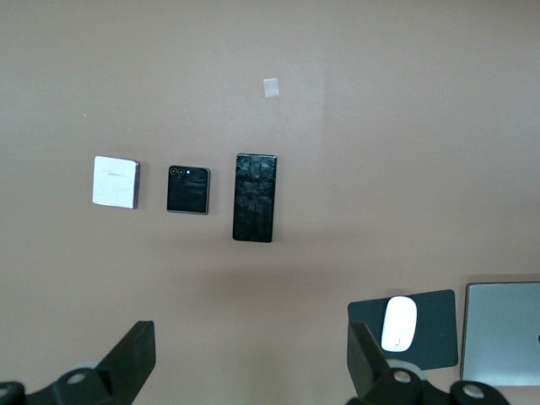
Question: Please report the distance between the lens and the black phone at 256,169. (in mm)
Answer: ~575 mm.

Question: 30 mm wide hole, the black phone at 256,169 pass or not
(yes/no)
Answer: No.

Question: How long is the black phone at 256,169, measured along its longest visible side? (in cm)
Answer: ~15.4 cm.

